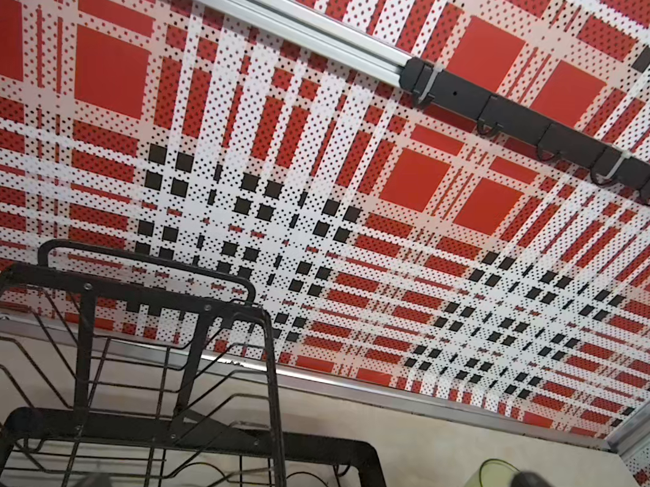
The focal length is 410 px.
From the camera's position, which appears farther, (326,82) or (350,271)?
(350,271)

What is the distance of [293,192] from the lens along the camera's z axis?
528 millimetres

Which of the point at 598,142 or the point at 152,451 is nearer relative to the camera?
the point at 152,451

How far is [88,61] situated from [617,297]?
2.643ft

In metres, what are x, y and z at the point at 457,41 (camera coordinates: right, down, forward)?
(0.137, -0.196, 0.448)

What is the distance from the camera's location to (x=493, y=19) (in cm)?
44.0

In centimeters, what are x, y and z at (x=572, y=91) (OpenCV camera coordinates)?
(28.1, -16.0, 49.1)

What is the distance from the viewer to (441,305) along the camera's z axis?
2.206 ft

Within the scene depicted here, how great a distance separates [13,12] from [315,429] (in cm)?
57.8

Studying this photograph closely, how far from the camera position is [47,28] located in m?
0.396

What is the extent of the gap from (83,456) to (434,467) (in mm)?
484

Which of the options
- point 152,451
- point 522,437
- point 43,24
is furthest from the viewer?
point 522,437

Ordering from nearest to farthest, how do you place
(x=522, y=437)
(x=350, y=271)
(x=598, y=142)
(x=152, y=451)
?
(x=152, y=451), (x=598, y=142), (x=350, y=271), (x=522, y=437)

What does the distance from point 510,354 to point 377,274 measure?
12.51 inches

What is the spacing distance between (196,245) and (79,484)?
0.488m

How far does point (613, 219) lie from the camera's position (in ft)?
1.975

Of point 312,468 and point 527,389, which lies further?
point 527,389

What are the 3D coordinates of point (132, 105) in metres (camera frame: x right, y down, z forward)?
(-0.210, -0.139, 0.445)

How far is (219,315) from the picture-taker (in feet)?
1.179

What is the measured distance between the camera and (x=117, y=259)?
1.806ft

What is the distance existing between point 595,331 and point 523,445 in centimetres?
22.6

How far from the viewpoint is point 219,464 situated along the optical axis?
1.574ft

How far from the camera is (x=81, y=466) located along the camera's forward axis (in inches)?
16.57
